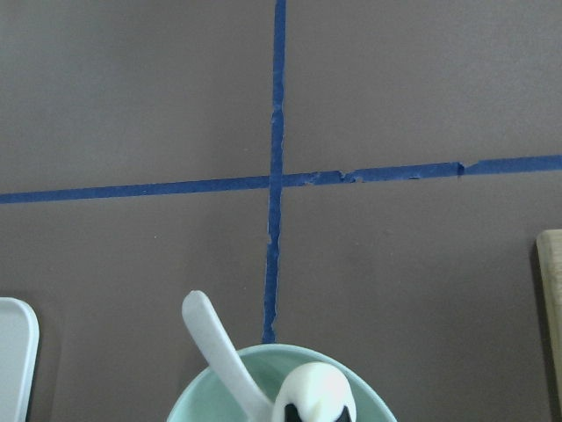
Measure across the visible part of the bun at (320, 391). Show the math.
Physical size ≈ 3.3 cm
Endpoints: (279, 391), (351, 391)
Apparent size = 351 - 279 = 72 px
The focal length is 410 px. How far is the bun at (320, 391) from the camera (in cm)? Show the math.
Distance from the camera = focal length * physical size / apparent size = 410 * 3.3 / 72 = 18.8 cm
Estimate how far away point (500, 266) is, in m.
0.245
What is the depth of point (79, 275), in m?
0.337
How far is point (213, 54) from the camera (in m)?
0.356
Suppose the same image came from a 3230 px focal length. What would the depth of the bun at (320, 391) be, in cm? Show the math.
Distance from the camera = focal length * physical size / apparent size = 3230 * 3.3 / 72 = 148.0 cm
